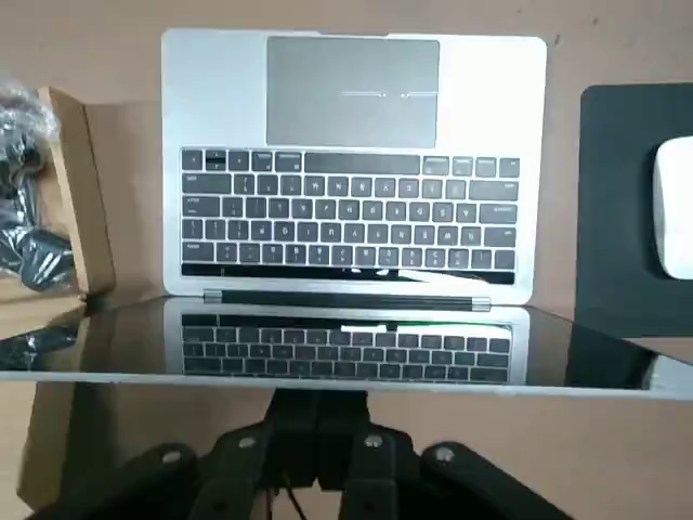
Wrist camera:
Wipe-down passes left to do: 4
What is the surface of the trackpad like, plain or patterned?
Plain and smooth

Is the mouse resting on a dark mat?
Yes, it is.

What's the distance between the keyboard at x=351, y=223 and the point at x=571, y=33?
approx. 233 mm

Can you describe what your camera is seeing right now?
An open silver laptop sits on a brown surface, seen upside down from above, with a white mouse on a dark mat to the right, a wooden box holding plastic-wrapped items to the left, and black gripper parts at the bottom.

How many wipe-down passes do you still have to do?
I have 4 wipe-down passes left to do.

